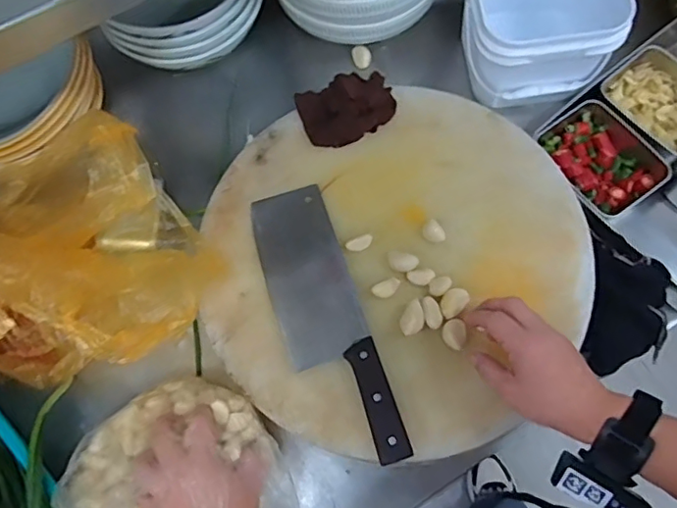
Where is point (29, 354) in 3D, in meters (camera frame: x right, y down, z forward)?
(-0.348, 0.114, 0.625)

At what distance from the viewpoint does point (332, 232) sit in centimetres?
61.2

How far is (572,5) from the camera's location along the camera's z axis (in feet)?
2.482

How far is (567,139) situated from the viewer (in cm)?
70.7

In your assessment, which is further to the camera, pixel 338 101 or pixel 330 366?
pixel 338 101

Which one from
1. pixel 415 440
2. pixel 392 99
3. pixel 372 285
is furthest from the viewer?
pixel 392 99

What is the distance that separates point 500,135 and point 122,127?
410 millimetres

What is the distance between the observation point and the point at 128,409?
0.564m

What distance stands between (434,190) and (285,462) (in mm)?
344

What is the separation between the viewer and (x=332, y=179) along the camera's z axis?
0.629 m

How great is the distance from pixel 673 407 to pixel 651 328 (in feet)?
3.417

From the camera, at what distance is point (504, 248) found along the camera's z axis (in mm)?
595

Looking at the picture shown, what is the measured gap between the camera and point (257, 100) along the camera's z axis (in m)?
0.856

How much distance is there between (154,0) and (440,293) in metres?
0.532

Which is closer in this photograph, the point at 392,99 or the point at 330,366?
the point at 330,366

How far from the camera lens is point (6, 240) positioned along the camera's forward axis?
0.559m

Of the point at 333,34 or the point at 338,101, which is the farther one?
the point at 333,34

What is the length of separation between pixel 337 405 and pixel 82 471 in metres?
0.261

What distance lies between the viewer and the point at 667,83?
28.17 inches

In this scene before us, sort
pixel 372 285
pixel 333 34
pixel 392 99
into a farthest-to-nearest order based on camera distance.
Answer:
pixel 333 34
pixel 392 99
pixel 372 285

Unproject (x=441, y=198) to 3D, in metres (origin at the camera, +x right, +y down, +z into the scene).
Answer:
(0.114, -0.062, 0.615)

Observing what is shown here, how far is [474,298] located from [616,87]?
0.371 metres

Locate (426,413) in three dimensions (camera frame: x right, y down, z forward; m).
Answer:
(0.085, 0.154, 0.534)
